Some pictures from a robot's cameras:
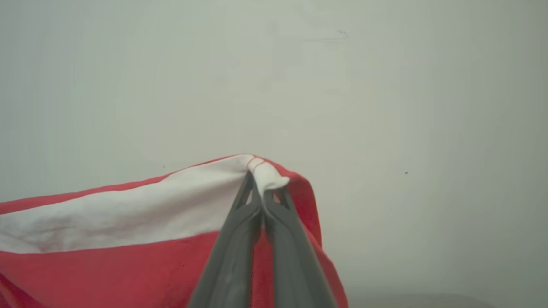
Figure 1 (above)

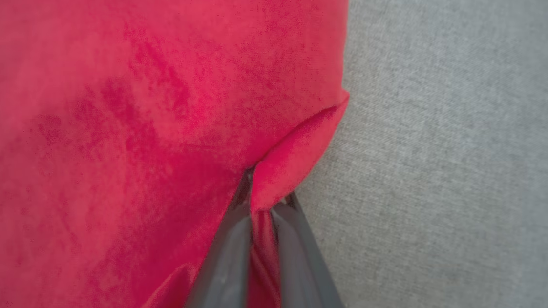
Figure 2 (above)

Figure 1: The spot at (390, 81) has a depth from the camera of forty-seven centimetres.
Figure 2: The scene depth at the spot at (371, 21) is twelve centimetres.
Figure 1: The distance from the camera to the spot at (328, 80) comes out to forty-nine centimetres.
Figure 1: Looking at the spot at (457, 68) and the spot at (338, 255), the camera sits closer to the spot at (457, 68).
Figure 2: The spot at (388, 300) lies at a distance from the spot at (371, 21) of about thirteen centimetres.
